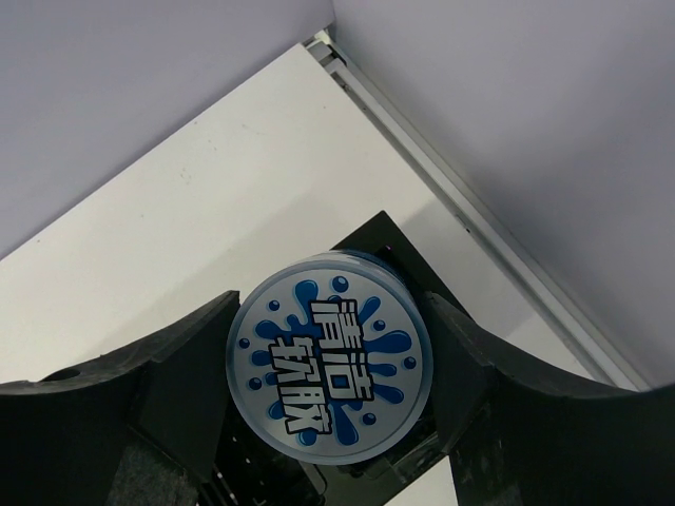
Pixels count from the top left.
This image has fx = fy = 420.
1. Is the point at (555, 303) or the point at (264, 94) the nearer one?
point at (555, 303)
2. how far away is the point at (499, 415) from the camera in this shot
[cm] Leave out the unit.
7.2
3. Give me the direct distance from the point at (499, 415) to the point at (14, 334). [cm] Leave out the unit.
41.5
